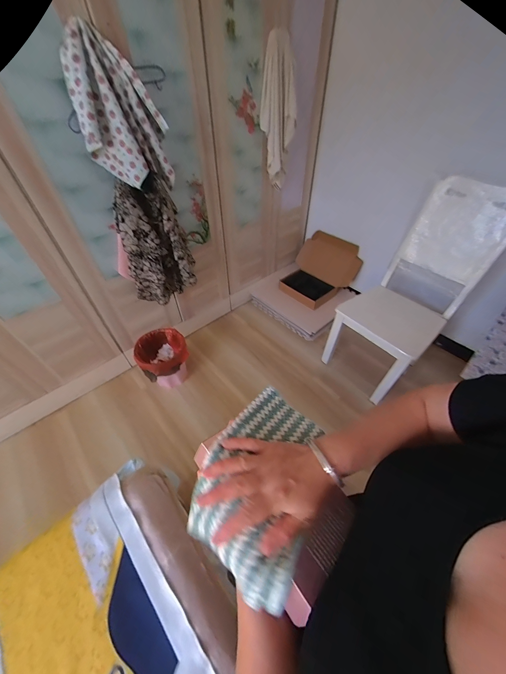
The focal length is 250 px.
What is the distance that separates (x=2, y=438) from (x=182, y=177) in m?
1.706

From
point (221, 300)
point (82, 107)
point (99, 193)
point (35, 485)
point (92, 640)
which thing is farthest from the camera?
point (221, 300)

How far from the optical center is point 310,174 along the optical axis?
1.953 meters

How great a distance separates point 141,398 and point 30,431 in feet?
1.921

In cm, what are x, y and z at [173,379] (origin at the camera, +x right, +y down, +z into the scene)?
(-49.1, 26.0, 155.6)

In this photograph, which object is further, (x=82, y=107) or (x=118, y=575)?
(x=82, y=107)

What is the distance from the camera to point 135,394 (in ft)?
4.951

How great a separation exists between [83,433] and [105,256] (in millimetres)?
946

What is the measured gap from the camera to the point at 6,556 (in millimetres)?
982

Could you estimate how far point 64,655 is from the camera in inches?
18.99

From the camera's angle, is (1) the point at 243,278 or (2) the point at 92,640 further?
(1) the point at 243,278

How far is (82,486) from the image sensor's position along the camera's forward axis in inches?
46.01

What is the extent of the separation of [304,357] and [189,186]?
120.0cm

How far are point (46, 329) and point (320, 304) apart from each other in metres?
1.684

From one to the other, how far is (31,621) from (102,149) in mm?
1329

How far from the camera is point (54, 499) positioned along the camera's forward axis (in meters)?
1.137

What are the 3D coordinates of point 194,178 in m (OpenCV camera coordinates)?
(-0.300, -0.816, 1.302)

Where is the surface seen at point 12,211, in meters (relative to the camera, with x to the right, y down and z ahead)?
(-0.848, -0.443, 0.891)

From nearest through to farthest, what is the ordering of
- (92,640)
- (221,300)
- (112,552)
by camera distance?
(92,640)
(112,552)
(221,300)

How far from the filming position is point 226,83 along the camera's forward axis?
118.7cm

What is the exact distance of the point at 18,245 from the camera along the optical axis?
3.122 ft

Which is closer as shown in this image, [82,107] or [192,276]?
[82,107]

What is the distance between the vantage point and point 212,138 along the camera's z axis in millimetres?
1266
